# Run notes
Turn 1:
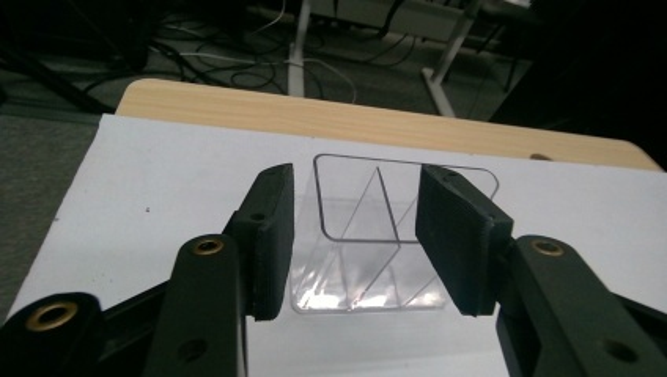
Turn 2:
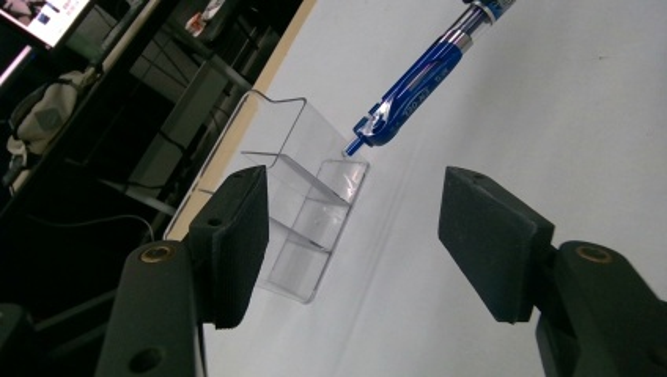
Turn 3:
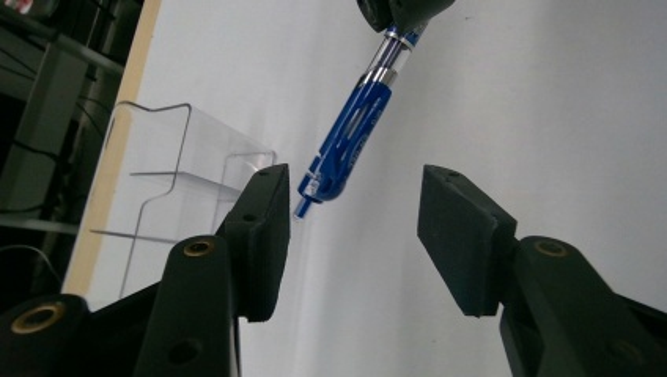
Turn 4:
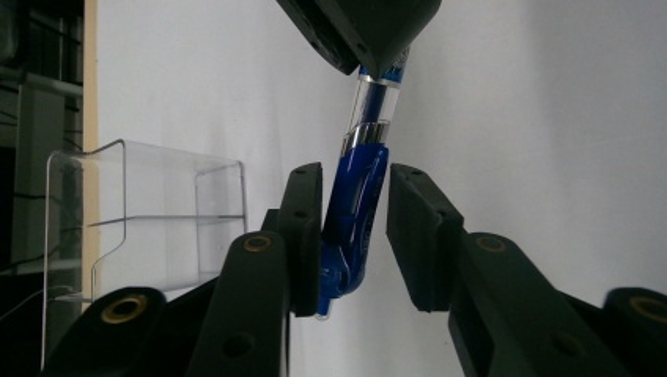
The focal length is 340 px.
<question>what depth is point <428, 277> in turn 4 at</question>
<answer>7.8 cm</answer>
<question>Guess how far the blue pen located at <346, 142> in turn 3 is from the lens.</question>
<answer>12.5 cm</answer>
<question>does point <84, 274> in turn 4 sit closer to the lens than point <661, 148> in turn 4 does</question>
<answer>no</answer>
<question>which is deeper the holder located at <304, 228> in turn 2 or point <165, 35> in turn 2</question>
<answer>point <165, 35> in turn 2</answer>
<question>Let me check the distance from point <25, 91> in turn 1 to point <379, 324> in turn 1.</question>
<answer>142.1 cm</answer>
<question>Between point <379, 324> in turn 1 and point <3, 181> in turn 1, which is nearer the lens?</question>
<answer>point <379, 324> in turn 1</answer>
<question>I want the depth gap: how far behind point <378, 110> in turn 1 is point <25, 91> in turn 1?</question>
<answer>65.2 cm</answer>
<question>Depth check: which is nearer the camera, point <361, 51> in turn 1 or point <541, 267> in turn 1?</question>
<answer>point <541, 267> in turn 1</answer>
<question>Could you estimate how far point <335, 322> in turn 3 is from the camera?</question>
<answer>22.0 cm</answer>
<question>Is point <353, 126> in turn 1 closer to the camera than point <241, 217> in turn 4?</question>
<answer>no</answer>
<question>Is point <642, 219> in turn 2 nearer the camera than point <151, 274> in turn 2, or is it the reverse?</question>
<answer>point <151, 274> in turn 2</answer>
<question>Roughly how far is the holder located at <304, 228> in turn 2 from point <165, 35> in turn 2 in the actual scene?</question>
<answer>203.9 cm</answer>
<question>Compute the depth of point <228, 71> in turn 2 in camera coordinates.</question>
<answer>170.4 cm</answer>
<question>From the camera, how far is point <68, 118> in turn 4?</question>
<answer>179.7 cm</answer>
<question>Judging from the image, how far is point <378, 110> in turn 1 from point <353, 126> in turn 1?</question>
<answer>5.8 cm</answer>
